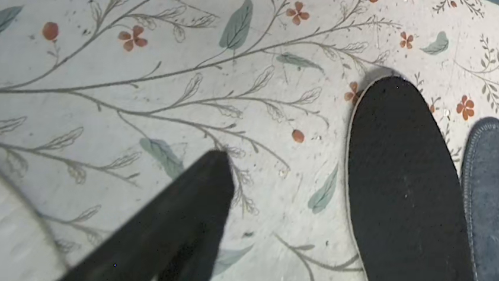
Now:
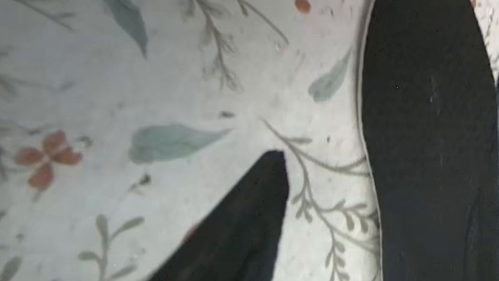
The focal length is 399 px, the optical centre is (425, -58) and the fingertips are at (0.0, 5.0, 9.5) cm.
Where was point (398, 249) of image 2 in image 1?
out of view
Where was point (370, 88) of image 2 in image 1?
[355, 195]
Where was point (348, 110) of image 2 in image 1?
[340, 216]
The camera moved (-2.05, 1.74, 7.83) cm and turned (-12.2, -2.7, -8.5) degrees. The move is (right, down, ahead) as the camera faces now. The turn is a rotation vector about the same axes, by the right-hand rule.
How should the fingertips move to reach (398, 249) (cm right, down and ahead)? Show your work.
Same point in image 1: out of view, so can't triangulate
Depth by eye ≈ 18.0 cm
Right of the camera ≈ -1.2 cm
Down from the camera ≈ 12.9 cm
From the fingertips = (right, down, depth) - fingertips = (-1.2, 12.9, 18.0) - (0.0, 5.0, 9.5) = (-1.2, 7.9, 8.5) cm
Between the fingers? no
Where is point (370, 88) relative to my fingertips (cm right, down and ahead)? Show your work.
Same point in image 1: (355, 195)
Lens distortion: small, but non-square pixels can throw off triangulation
Depth by eye ≈ 18.3 cm
Right of the camera ≈ -2.5 cm
Down from the camera ≈ 6.3 cm
From the fingertips = (right, down, depth) - fingertips = (-2.5, 6.3, 18.3) - (0.0, 5.0, 9.5) = (-2.5, 1.3, 8.8) cm
Between the fingers? no
